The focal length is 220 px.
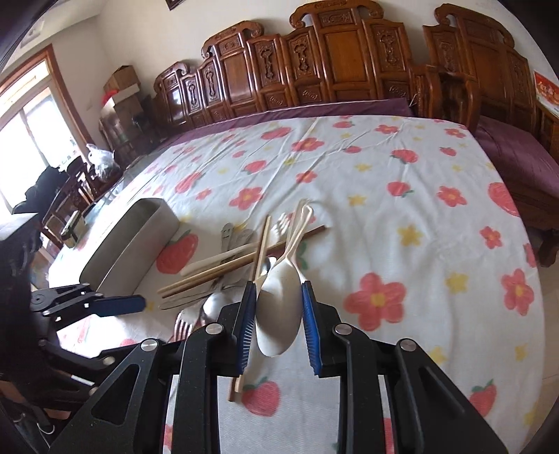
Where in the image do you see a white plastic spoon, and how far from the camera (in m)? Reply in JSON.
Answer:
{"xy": [279, 307], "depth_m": 0.114}

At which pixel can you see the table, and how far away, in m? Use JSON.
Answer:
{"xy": [401, 209], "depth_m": 0.228}

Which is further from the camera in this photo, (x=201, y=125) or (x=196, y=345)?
(x=201, y=125)

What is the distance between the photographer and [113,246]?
32.2cm

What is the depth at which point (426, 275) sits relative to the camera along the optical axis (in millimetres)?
166

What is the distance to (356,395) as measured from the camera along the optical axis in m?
0.047

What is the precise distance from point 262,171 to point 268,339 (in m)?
0.319

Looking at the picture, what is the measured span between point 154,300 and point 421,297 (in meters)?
0.306

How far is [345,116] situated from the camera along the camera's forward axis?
476 millimetres

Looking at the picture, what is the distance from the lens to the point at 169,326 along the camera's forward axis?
8.26 inches

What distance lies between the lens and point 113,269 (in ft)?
0.761

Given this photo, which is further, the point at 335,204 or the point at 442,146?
the point at 442,146

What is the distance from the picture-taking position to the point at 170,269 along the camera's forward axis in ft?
0.898

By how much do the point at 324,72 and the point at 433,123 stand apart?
0.813 meters

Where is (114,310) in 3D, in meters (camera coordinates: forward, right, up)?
(0.146, -0.151, -0.069)

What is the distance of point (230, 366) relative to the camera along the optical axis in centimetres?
6.5

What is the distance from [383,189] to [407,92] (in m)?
0.956

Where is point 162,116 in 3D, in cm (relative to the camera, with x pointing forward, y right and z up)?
(159.9, -110.3, 113.3)

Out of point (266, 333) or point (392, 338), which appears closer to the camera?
point (266, 333)
